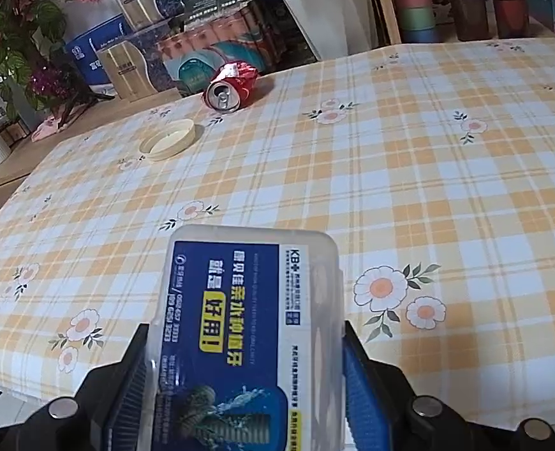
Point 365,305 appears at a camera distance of 26 cm.
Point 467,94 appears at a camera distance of 43 cm.
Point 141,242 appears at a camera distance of 40 cm.
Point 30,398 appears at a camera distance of 31 cm.
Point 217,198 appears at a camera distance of 42 cm.
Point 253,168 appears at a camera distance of 44 cm.
